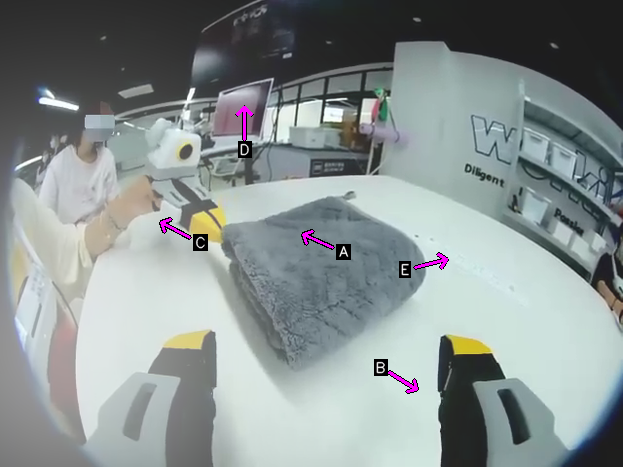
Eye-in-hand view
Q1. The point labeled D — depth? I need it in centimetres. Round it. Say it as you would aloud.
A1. Sixty-one centimetres.

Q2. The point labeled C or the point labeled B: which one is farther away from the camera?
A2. The point labeled C.

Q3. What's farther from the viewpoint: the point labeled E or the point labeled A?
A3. The point labeled E.

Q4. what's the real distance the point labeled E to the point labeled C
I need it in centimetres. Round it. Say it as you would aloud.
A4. Fifty-seven centimetres.

